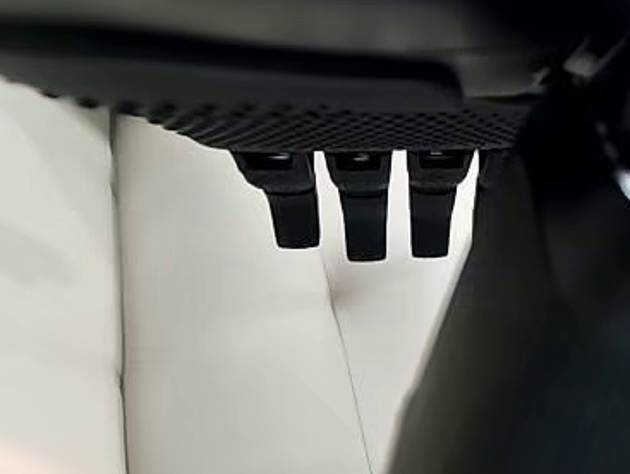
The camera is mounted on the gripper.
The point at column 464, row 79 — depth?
6.2 centimetres
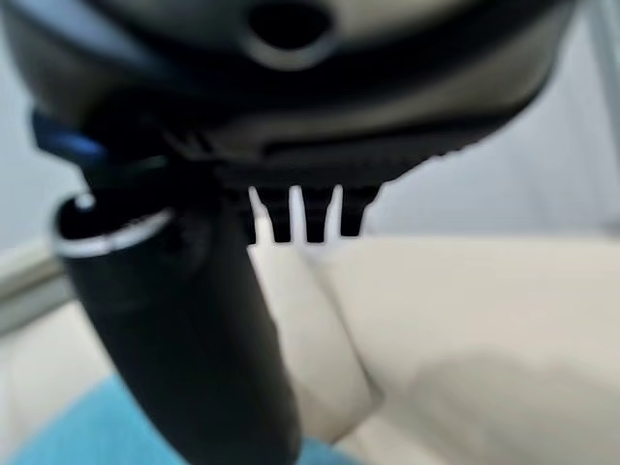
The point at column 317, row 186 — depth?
6.8 centimetres
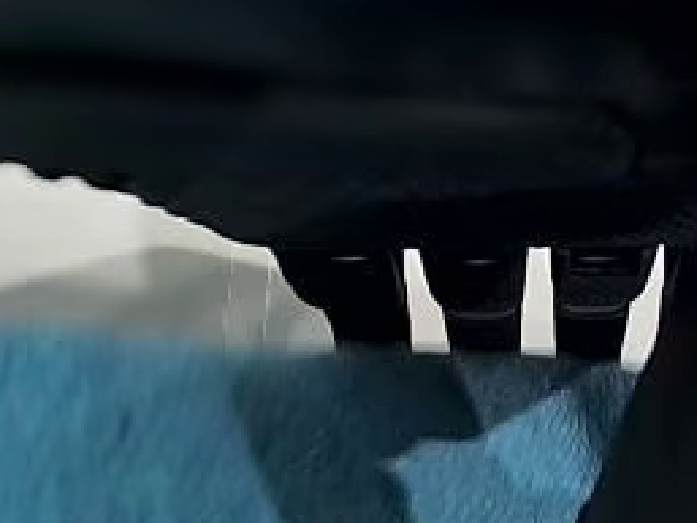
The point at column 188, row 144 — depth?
6.9 centimetres
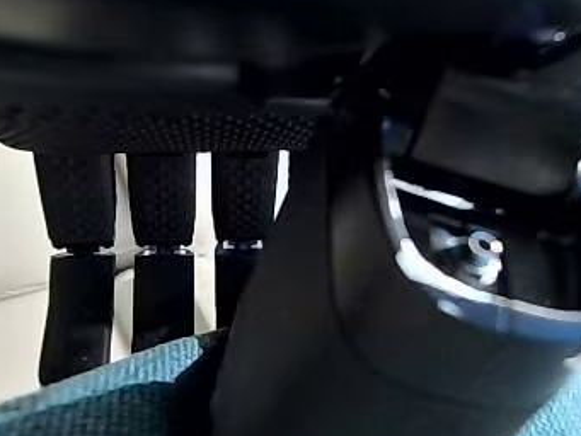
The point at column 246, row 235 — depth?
14.2 centimetres
